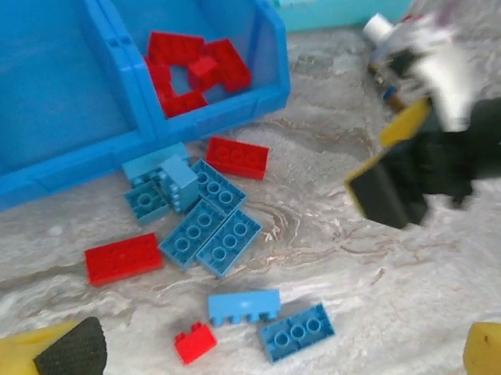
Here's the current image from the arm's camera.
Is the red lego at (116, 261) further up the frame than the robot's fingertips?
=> Yes
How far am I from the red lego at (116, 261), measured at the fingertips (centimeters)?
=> 28.3 centimeters
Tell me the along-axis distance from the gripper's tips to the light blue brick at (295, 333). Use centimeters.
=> 18.8 centimeters
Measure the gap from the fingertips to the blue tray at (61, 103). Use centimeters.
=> 42.1 centimeters
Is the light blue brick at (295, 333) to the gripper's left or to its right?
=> Right
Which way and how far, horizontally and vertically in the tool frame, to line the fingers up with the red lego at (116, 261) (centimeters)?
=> 14.7 centimeters to the left, 12.1 centimeters down
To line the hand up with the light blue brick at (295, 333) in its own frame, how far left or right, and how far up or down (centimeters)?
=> 1.4 centimeters to the right, 18.3 centimeters down
